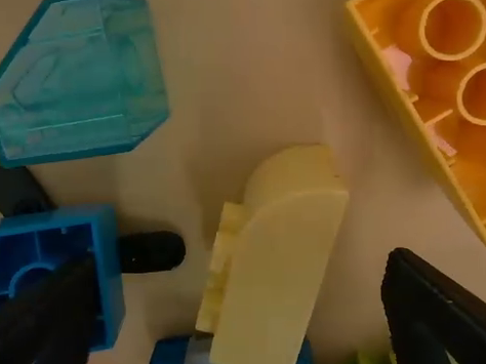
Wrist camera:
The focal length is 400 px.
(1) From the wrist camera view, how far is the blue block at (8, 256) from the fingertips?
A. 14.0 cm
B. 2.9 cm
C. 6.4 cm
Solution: C.
